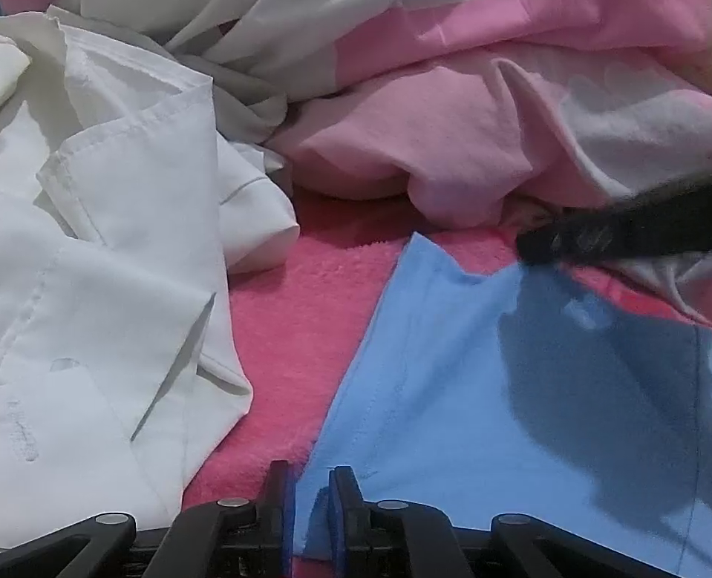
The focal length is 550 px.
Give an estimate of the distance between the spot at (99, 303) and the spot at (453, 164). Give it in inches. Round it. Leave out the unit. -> 7
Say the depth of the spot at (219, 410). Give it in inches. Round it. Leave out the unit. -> 7
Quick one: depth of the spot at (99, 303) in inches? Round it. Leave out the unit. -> 6
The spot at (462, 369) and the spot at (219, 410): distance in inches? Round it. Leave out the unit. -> 4
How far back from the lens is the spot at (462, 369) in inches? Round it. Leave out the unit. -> 8
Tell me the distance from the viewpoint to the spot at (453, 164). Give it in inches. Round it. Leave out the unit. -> 11
